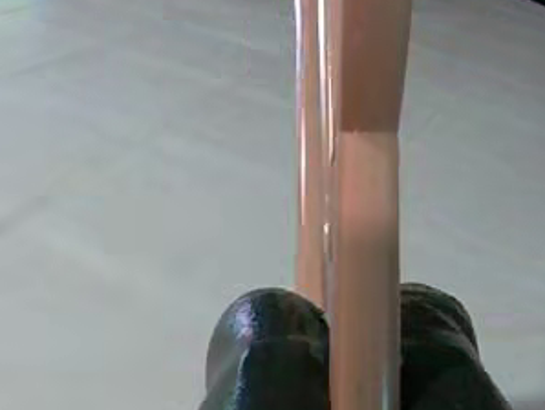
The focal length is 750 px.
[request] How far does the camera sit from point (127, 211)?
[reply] 12.6 inches
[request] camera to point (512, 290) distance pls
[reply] 12.3 inches
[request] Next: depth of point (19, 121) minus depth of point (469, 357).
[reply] 13.0 inches
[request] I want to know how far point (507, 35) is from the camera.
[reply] 32.0 inches
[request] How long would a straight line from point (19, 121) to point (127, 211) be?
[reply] 4.7 inches
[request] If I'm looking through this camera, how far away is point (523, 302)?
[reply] 11.9 inches
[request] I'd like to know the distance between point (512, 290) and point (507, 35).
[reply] 22.2 inches
